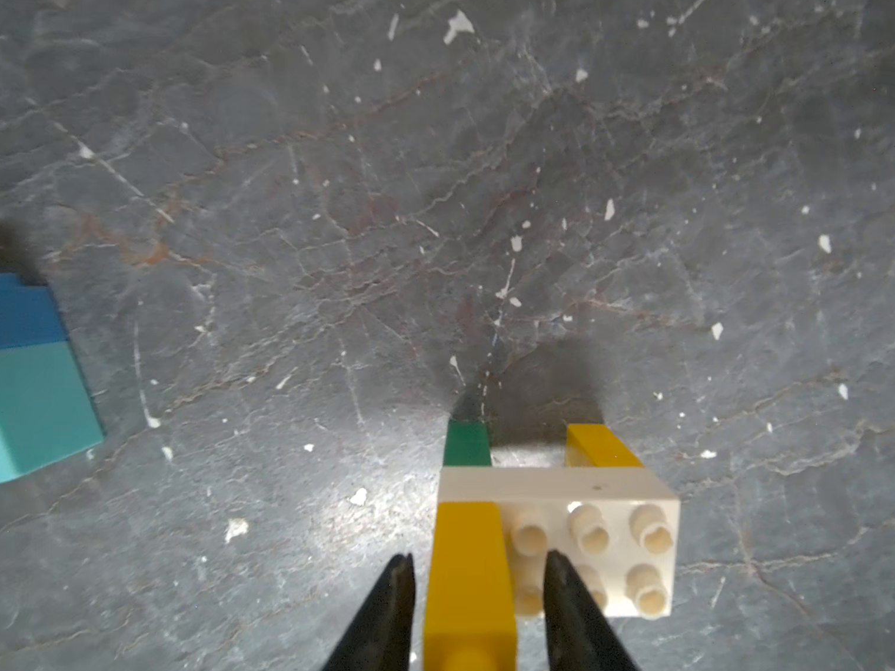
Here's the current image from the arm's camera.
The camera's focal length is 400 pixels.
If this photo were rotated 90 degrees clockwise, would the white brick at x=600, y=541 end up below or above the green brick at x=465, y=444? below
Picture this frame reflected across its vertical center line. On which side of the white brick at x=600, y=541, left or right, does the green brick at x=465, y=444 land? right
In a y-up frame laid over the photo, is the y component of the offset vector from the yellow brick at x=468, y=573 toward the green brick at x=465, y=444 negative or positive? positive
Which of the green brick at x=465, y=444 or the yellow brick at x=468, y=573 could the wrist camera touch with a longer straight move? the green brick
